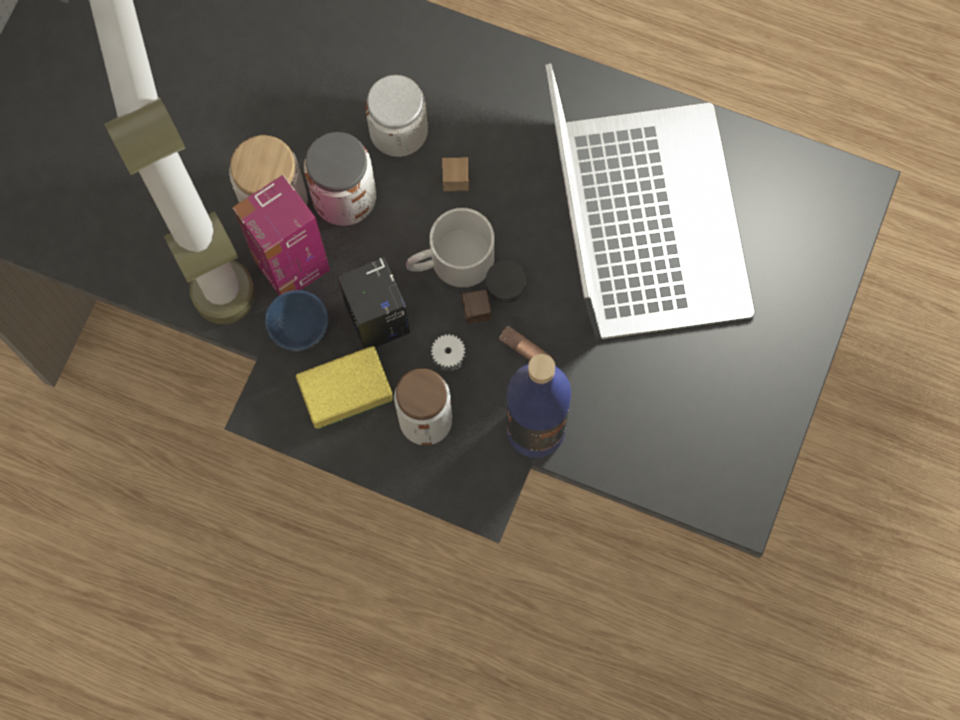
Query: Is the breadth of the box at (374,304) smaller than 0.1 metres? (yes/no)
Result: yes
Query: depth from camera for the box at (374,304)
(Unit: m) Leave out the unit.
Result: 2.16
